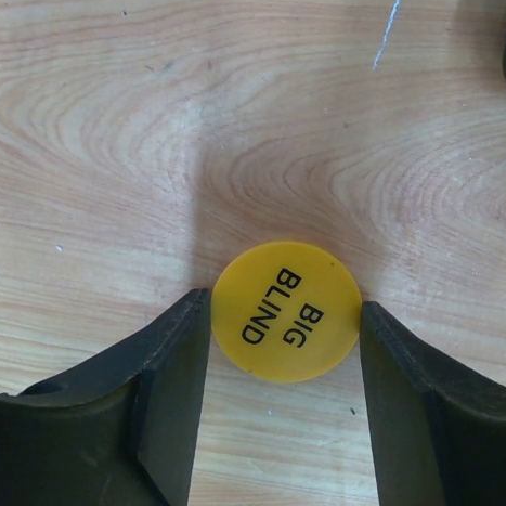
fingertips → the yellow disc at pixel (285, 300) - 0.8 cm
